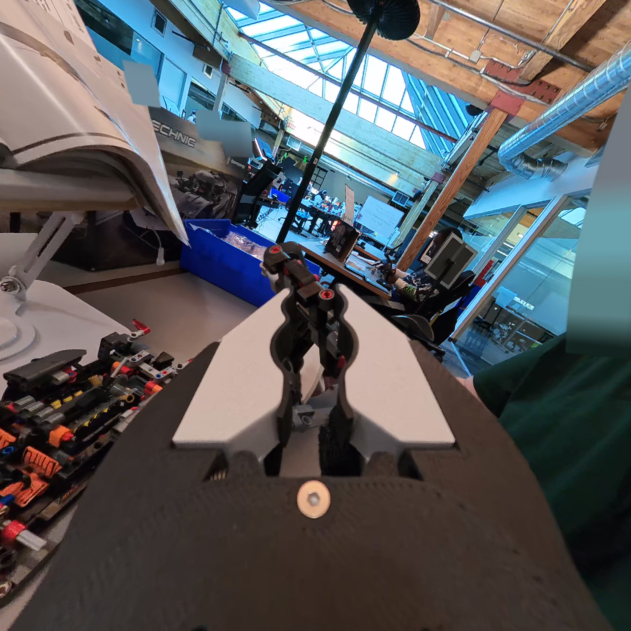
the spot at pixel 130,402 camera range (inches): 9.4
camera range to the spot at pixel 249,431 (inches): 2.6
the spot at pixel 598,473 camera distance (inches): 9.7
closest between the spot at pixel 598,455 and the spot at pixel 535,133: spot at pixel 598,455
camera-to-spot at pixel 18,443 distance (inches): 6.8
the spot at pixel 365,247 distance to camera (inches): 126.5
